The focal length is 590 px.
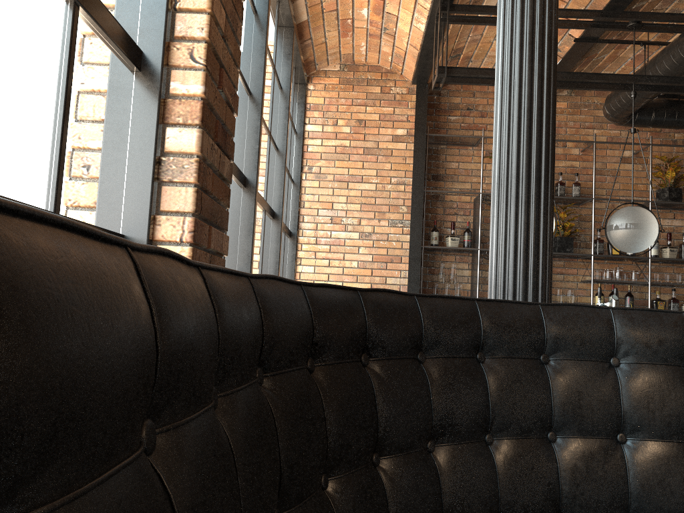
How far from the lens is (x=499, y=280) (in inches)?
74.8

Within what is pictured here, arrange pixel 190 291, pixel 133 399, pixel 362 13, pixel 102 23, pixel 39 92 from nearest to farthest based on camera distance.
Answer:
pixel 133 399 < pixel 190 291 < pixel 39 92 < pixel 102 23 < pixel 362 13

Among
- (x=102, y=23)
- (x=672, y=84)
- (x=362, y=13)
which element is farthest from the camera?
(x=362, y=13)

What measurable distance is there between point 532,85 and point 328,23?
3.68 m

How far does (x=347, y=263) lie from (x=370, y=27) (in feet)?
7.28

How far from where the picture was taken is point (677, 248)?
236 inches

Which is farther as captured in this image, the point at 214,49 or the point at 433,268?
the point at 433,268

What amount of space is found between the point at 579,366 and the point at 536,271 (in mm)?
528

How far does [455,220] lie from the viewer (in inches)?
249

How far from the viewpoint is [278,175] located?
4726 millimetres

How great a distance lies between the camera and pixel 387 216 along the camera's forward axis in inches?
234

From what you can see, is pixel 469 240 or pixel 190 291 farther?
pixel 469 240

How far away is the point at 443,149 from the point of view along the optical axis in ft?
21.0

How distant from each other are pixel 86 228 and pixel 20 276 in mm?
102

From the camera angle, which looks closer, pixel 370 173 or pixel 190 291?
pixel 190 291

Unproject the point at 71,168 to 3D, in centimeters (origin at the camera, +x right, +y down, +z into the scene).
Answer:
(-65, -21, 142)

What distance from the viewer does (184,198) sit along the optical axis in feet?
5.79

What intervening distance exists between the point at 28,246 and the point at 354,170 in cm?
580

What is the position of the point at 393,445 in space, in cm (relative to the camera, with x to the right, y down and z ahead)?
(9, 34, 107)

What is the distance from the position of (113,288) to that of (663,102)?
6.44m

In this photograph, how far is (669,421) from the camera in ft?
4.46

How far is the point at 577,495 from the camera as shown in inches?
50.9

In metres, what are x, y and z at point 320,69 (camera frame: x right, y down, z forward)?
(-0.22, -1.92, 6.10)
